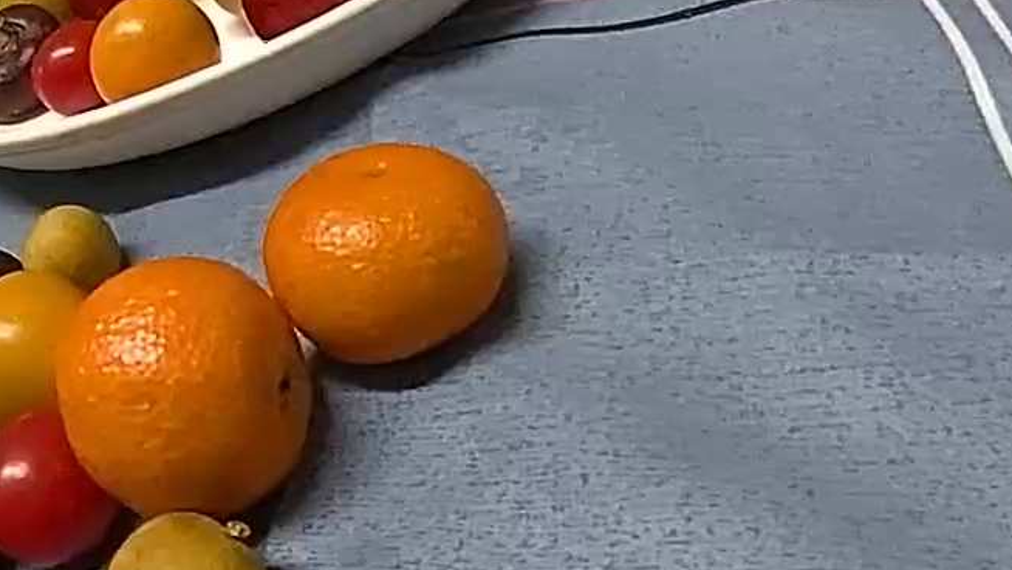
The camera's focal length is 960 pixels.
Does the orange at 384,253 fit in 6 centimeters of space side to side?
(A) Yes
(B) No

(A) Yes

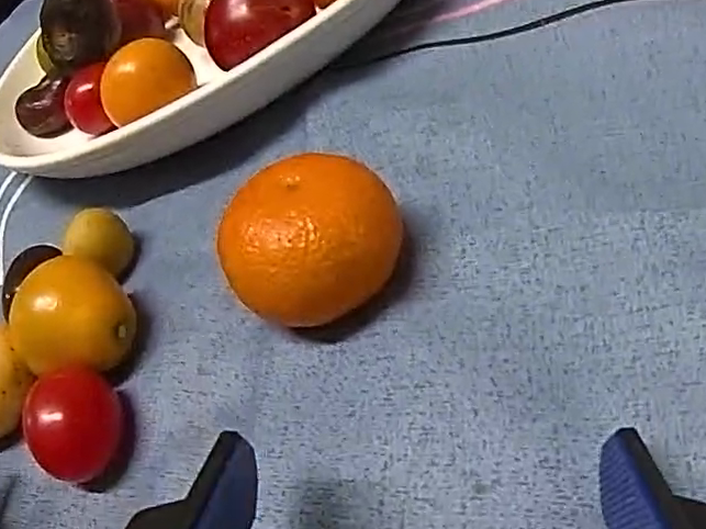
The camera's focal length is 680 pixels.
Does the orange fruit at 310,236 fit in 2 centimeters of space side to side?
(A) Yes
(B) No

(B) No

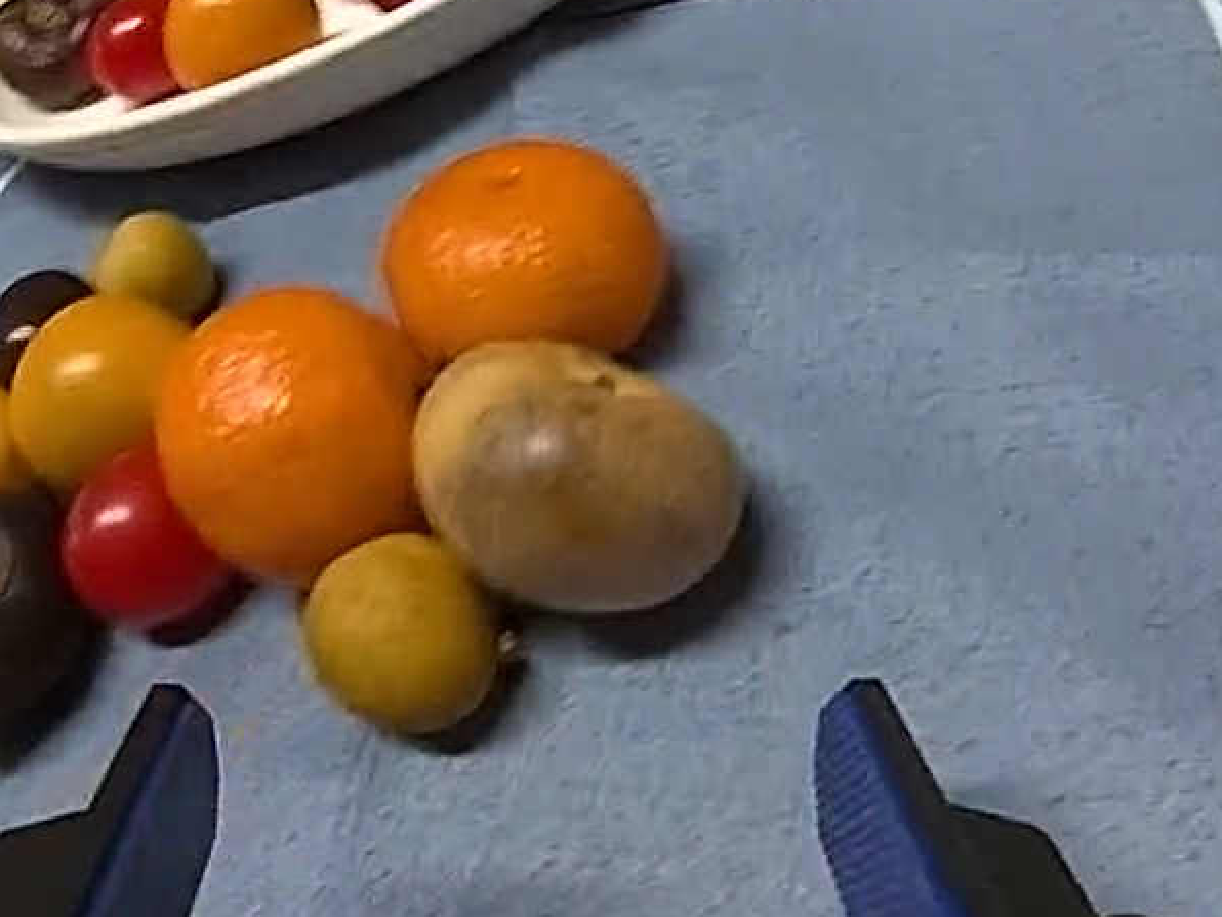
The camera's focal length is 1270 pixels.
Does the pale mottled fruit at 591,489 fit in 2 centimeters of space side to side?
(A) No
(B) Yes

(A) No

